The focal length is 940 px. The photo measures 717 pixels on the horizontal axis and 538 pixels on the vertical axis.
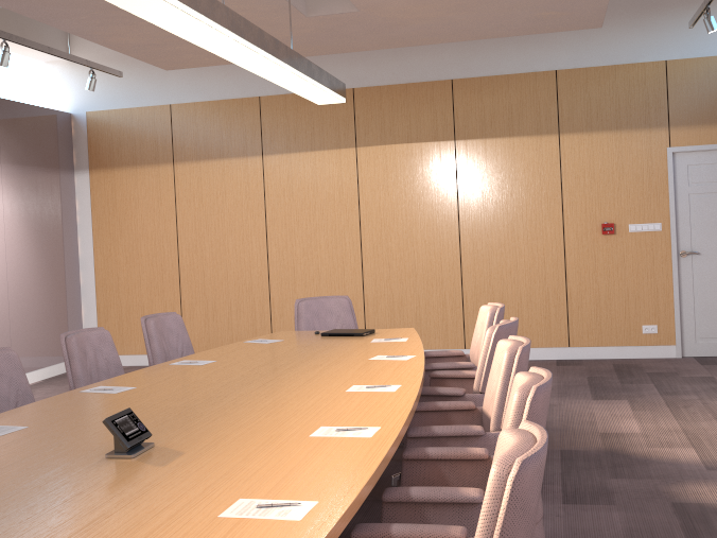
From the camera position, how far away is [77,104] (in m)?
11.0

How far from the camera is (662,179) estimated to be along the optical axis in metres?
9.78

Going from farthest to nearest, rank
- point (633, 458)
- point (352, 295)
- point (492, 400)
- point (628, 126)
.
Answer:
point (352, 295)
point (628, 126)
point (633, 458)
point (492, 400)

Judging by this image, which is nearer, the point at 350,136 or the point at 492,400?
the point at 492,400

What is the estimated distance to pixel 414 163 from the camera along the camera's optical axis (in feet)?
33.7

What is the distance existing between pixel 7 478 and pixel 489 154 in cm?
778

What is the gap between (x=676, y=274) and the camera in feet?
32.1

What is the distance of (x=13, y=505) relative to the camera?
2672mm

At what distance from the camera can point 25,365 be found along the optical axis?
990 centimetres

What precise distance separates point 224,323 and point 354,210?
2.00m

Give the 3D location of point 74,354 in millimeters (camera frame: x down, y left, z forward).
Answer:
(511, 1686, 5527)

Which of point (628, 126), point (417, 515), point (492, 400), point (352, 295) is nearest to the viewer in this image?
point (417, 515)

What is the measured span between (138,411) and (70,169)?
298 inches

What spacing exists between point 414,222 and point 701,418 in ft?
13.6

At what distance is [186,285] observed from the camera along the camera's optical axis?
35.6 feet

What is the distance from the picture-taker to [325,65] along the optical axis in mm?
10405

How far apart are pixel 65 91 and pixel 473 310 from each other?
5.45 m

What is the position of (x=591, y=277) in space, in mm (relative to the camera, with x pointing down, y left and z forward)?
(85, -2424, 9967)

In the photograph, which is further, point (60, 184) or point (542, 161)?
point (60, 184)

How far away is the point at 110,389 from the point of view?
4.64 metres

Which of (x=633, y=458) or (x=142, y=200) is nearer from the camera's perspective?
(x=633, y=458)

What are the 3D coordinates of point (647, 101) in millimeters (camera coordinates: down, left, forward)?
(-1721, -2957, 9762)

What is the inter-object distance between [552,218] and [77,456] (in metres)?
7.50
